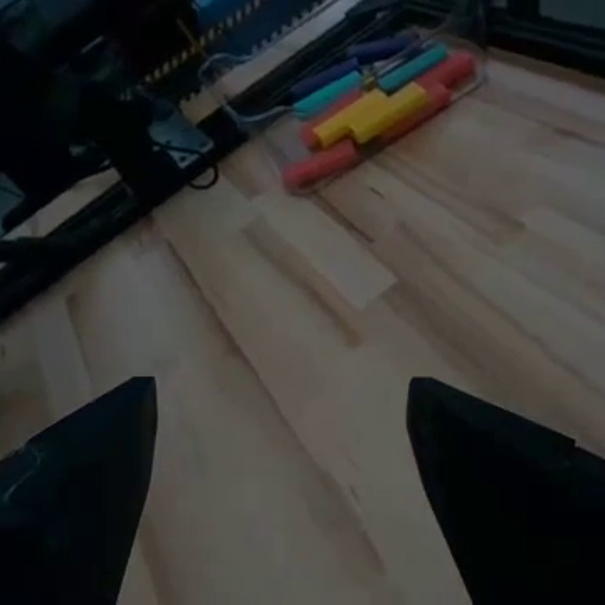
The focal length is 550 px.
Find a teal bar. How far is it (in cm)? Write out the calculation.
Location: (434, 56)
Endpoints: (382, 88), (446, 50)
Apparent size = √((446 - 382)² + (88 - 50)²) = 74 px
True size ≈ 7.8 cm
Depth = focal length × true size / apparent size = 550 × 7.8 / 74 = 58.0 cm
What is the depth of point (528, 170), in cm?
44.2
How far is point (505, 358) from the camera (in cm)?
35.7
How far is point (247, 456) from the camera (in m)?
0.399
